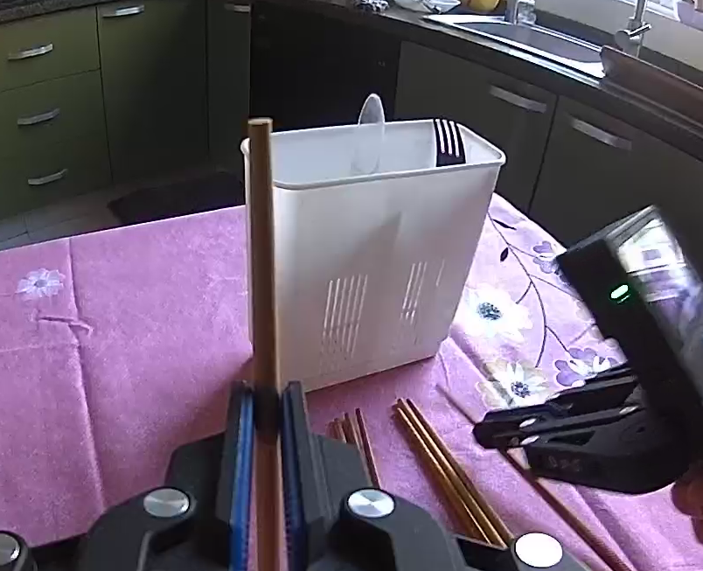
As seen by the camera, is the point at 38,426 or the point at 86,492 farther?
the point at 38,426

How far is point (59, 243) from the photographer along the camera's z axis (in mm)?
450

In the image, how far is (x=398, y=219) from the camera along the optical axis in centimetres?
28.6

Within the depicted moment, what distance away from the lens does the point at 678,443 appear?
0.592ft

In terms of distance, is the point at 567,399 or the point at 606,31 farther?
the point at 606,31

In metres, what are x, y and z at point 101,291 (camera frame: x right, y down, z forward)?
(-0.202, 0.006, 0.404)

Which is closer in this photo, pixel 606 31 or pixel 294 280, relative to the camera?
pixel 294 280

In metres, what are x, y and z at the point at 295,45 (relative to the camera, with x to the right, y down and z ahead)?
(-0.142, -0.676, 1.404)

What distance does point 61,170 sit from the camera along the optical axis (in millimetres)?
1615

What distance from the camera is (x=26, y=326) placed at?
36.0cm

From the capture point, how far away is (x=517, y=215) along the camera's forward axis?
58.0 cm

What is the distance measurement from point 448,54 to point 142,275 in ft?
2.874

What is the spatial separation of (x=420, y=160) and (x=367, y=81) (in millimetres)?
1015

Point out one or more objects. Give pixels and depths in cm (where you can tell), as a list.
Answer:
- pale chopstick (263, 254)
- white slotted holder (358, 254): 28.9 cm
- sink (524, 31): 129.0 cm
- fork (447, 140): 33.4 cm
- spoon (372, 114): 29.8 cm

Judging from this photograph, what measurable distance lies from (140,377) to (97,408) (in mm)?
39

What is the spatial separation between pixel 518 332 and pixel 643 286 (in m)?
0.236

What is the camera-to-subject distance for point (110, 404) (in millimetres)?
319

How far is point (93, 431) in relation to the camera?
11.81 inches
